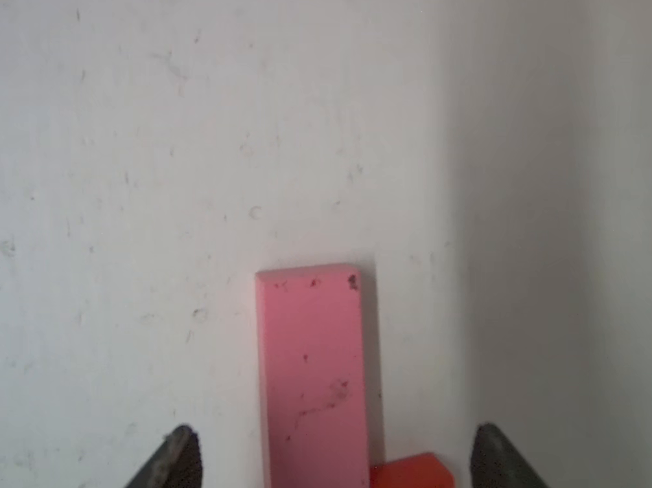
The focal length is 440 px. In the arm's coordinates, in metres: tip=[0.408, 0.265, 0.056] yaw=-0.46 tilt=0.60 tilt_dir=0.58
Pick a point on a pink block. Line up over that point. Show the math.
Pink block: pixel (316, 459)
Going straight down, the gripper lands at: (307, 401)
Gap right in the picture ≈ 0.002 m
Gap up in the picture ≈ -0.016 m
Picture right, in the arm's axes = (cos(yaw), sin(yaw)) = (cos(-0.46), sin(-0.46)) = (0.896, -0.444)
Picture up, in the arm's axes = (-sin(yaw), cos(yaw)) = (0.444, 0.896)
Move = gap right × picture right + gap up × picture up = 0.002 × (0.896, -0.444) + (-0.016) × (0.444, 0.896) = (-0.005, -0.015) m
Target = tip + move = (0.408, 0.265) + (-0.005, -0.015) = (0.403, 0.250) m
Length of the move = √((-0.005)² + (-0.015)²) = 0.016 m
Lined up to begin with (within 0.02 m)? 0.016 < 0.02, so yes
